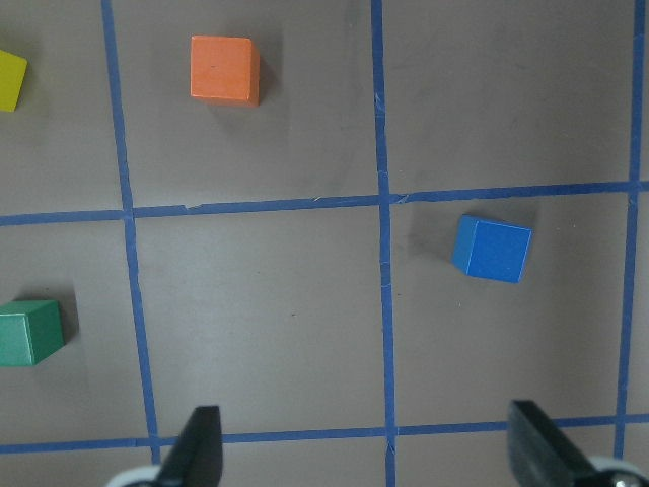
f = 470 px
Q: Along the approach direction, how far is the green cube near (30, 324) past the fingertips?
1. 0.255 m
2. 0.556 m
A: 1
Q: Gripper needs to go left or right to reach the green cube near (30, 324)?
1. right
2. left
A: 2
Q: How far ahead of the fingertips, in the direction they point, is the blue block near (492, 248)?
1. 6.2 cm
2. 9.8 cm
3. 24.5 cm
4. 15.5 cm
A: 3
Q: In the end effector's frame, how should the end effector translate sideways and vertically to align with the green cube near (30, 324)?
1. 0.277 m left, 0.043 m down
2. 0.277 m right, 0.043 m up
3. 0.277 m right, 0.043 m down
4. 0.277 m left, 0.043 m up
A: 1
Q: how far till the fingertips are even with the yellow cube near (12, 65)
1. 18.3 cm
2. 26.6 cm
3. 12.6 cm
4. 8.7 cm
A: 2
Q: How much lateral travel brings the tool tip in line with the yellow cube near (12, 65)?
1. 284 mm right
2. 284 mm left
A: 2
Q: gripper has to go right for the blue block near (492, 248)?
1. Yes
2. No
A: 1
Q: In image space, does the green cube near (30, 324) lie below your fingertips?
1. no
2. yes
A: 1
